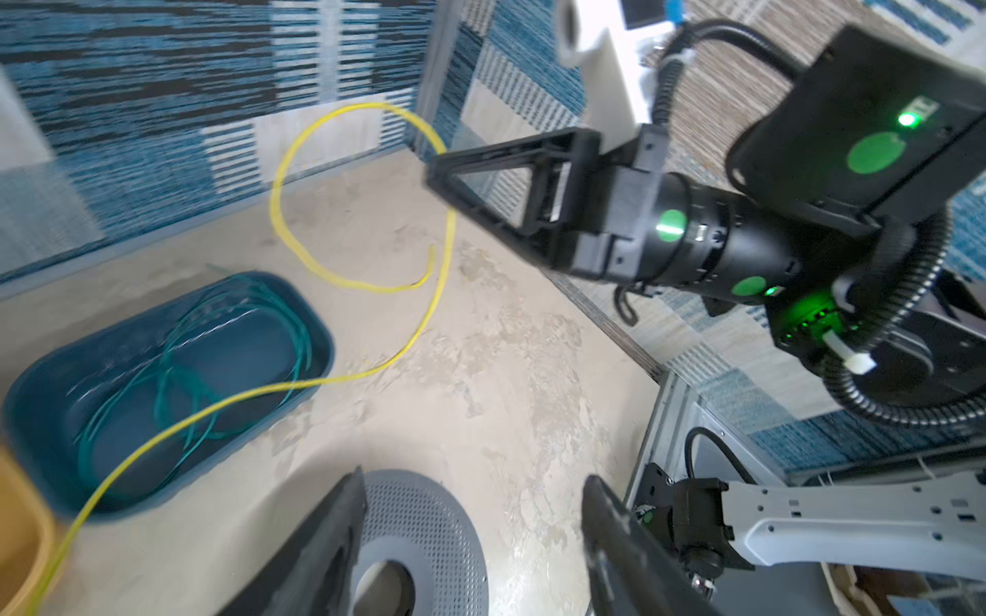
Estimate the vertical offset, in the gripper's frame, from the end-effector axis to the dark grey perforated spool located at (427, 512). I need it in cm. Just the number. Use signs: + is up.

-25

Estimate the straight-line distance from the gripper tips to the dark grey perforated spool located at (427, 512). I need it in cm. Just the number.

31

